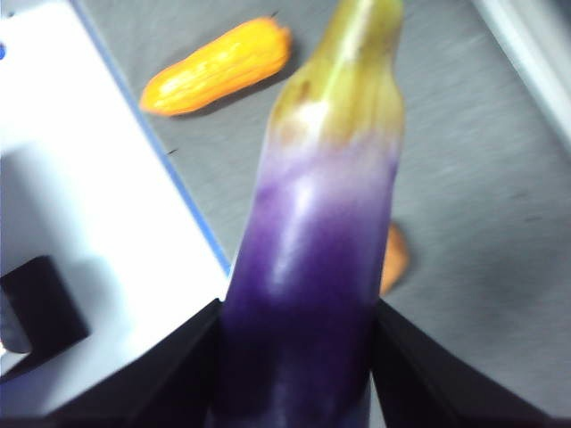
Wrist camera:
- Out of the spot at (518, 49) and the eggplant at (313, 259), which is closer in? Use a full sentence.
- Of the spot at (518, 49) and the eggplant at (313, 259), the lower depth value goes to the eggplant at (313, 259).
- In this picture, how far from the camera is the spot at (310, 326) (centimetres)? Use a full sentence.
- Looking through the camera, the spot at (310, 326) is about 9.2 cm away.
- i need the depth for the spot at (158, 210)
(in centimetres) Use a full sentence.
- The spot at (158, 210) sits 36.9 cm from the camera.
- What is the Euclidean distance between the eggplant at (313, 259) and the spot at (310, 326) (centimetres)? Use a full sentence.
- The eggplant at (313, 259) and the spot at (310, 326) sit about 1.5 cm from each other.
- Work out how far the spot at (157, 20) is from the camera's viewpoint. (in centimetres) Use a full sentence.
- The photo places the spot at (157, 20) at a depth of 38.5 cm.
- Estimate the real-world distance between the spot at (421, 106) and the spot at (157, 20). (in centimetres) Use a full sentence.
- The distance from the spot at (421, 106) to the spot at (157, 20) is 26.2 cm.
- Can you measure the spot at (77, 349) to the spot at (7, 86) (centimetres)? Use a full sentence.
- In the real scene, the spot at (77, 349) and the spot at (7, 86) are separated by 25.6 cm, point to point.
